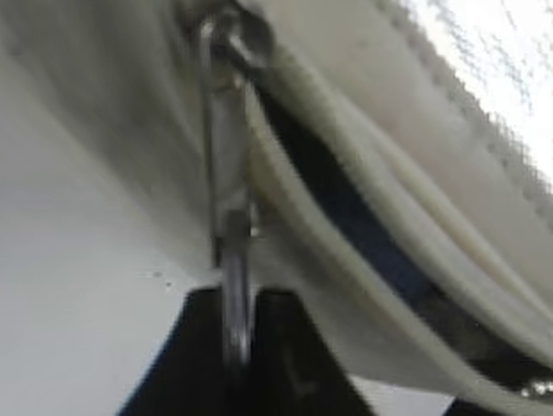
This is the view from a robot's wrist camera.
(1) Calculate the distance from pixel (x=155, y=274) to pixel (x=495, y=127). Answer in inches.
Solution: 5.9 inches.
(2) Calculate the distance from pixel (x=328, y=376) to pixel (x=242, y=352). Answer in inches.
Solution: 0.6 inches.
(3) Calculate the distance from pixel (x=427, y=13) to pixel (x=477, y=8). Answer in inches.
Solution: 0.3 inches.
(4) What's the distance to pixel (x=155, y=274) from the camera position, in inches?
Solution: 10.1 inches.
(5) How far is pixel (x=242, y=352) from where the picture was taken, in inches?
Solution: 4.2 inches.
(6) If I'm looking through this camera, how far away is pixel (x=328, y=376), in inches?
Solution: 3.8 inches.
